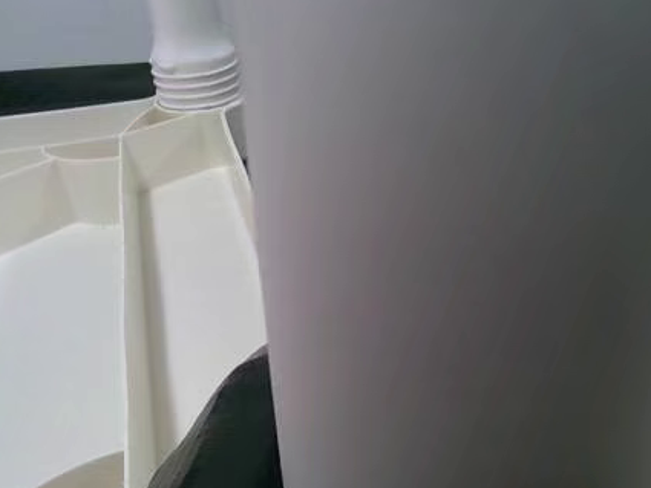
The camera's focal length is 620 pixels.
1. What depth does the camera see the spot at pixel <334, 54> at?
5.0 centimetres.
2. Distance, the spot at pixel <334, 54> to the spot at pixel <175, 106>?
31.2 centimetres.
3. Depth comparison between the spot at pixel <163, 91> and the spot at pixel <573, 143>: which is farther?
The spot at pixel <163, 91>.
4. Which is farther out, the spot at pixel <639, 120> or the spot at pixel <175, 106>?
The spot at pixel <175, 106>.
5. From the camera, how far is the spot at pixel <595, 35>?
4.3 centimetres.
